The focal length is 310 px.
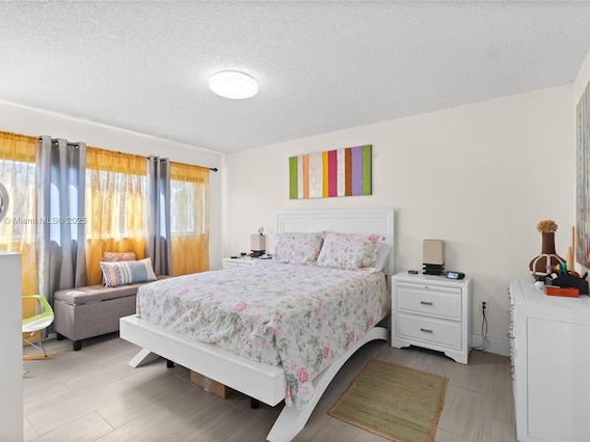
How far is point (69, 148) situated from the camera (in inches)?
134

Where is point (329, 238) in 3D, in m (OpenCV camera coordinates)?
(0.42, 0.21, 3.71)

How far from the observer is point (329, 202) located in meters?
4.13

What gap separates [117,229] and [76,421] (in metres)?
2.40

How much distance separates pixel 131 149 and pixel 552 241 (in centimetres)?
462

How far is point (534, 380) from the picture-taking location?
1.75 meters

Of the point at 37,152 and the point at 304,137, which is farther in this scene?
the point at 304,137

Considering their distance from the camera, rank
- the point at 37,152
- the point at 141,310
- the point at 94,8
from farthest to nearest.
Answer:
1. the point at 37,152
2. the point at 141,310
3. the point at 94,8

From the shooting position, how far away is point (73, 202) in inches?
135

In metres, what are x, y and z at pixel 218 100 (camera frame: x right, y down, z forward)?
(-0.75, -1.19, 2.98)

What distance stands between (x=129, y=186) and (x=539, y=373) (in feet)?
14.3

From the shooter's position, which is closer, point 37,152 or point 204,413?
point 204,413

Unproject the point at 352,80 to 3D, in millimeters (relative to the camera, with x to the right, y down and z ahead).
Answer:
(487, -1198, 2614)

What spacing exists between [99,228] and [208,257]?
68.1 inches

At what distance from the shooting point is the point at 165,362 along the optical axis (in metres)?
2.73

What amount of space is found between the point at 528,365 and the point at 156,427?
7.33 ft

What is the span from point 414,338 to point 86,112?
4.16 metres

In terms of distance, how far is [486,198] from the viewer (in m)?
3.07

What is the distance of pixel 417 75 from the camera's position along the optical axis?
8.34 feet

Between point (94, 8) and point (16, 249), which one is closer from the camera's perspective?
point (94, 8)

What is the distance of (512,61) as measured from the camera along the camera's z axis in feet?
7.74

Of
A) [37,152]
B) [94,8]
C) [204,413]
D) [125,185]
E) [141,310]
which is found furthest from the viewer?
[125,185]

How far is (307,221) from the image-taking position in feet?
13.8
